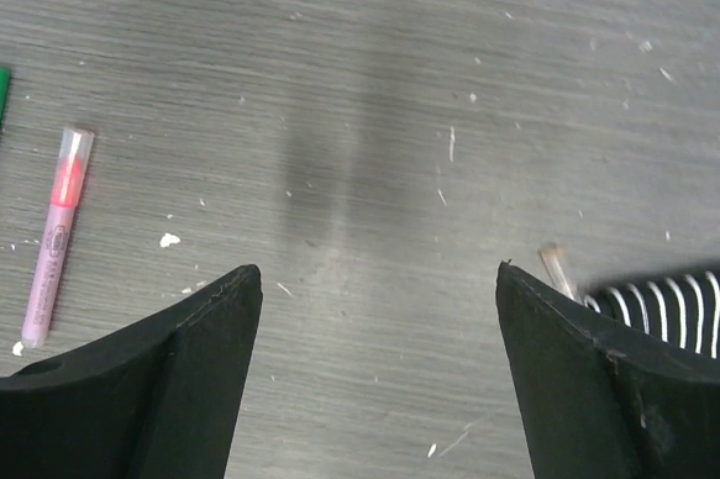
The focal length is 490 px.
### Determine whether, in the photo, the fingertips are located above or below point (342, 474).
above

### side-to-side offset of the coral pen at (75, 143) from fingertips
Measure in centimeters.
14.6cm left

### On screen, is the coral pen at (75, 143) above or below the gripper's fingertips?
above

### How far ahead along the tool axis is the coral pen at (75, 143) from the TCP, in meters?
0.093m

